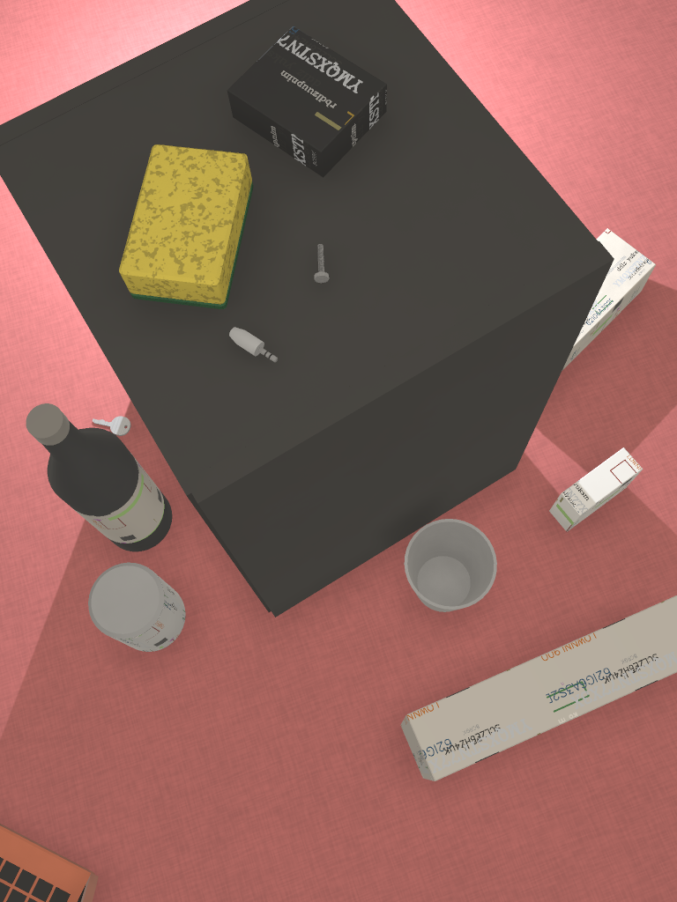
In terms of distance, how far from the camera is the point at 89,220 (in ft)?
2.013

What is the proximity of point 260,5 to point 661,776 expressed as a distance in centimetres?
79.1

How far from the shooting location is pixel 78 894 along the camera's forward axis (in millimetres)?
865

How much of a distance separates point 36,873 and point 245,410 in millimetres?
586

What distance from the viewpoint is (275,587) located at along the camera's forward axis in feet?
2.764

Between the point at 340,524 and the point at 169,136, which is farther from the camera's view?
the point at 340,524

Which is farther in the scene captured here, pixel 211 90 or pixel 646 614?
pixel 646 614

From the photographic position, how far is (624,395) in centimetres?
102.7

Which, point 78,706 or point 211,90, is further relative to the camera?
point 78,706

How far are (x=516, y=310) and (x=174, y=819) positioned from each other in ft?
2.049

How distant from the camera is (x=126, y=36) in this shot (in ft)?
4.043

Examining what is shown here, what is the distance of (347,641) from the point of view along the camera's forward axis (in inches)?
37.26

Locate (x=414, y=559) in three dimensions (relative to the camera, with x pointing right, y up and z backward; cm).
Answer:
(7.8, -11.2, -91.9)

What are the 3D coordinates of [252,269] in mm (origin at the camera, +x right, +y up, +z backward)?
(-57, 121, -595)

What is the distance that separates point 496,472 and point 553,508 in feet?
0.245

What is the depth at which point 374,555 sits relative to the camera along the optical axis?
97.0 centimetres

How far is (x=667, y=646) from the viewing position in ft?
2.427
